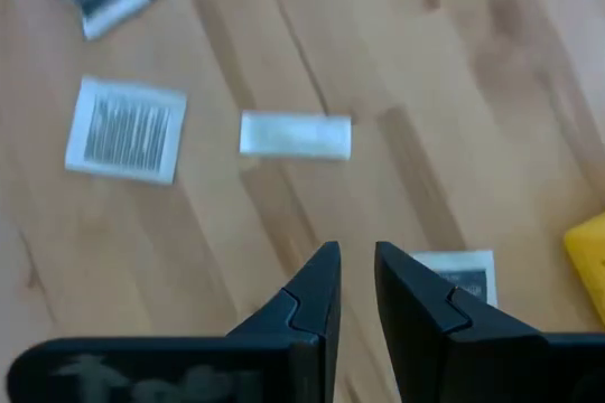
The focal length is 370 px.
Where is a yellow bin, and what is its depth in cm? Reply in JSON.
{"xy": [603, 262], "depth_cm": 17.3}
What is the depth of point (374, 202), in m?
0.203
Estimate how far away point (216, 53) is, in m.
0.202
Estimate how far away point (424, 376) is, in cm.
7.2
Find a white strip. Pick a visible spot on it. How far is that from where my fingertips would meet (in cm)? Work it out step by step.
Where the fingertips would meet: at (366, 261), depth ≈ 10.9 cm
White strip: at (279, 134), depth ≈ 20.2 cm
Ahead = object depth − fingertip depth = 20.2 − 10.9 = 9.3 cm
Right of the fingertips ≈ -3.9 cm
Down from the fingertips ≈ -5.4 cm
Total distance = √(ahead² + right² + down²) = √(9.3² + (-3.9)² + (-5.4)²) = 11.4 cm
